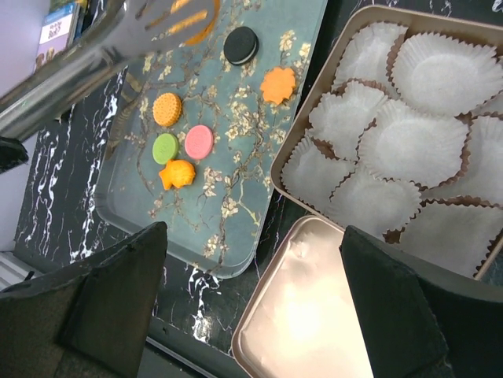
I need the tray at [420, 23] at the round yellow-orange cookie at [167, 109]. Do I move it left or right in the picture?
left

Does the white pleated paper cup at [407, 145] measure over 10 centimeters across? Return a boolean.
False

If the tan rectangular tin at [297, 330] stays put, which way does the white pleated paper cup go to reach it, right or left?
left

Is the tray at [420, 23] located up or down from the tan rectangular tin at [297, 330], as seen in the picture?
up

